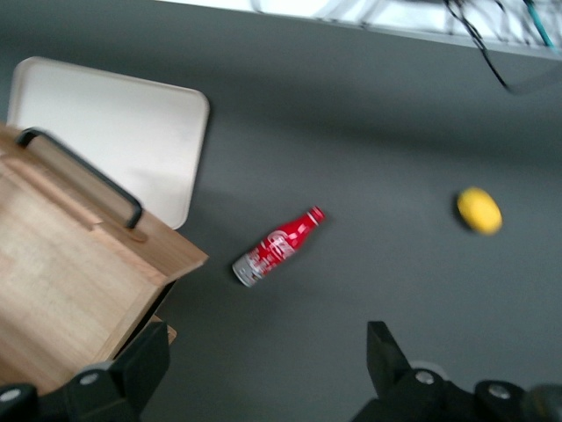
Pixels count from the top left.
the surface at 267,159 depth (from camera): 63 centimeters.
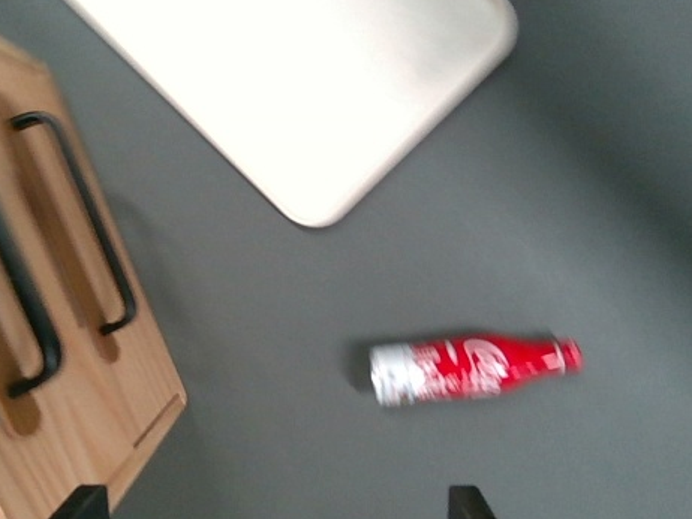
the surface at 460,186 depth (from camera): 54 centimeters.
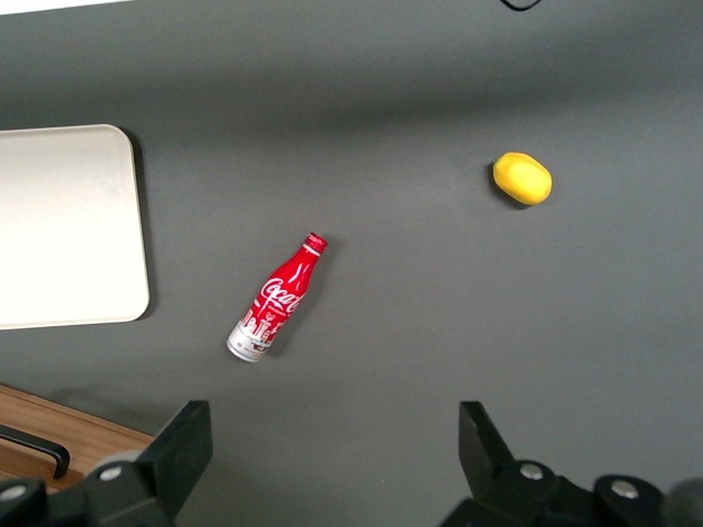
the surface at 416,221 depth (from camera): 58 centimeters.
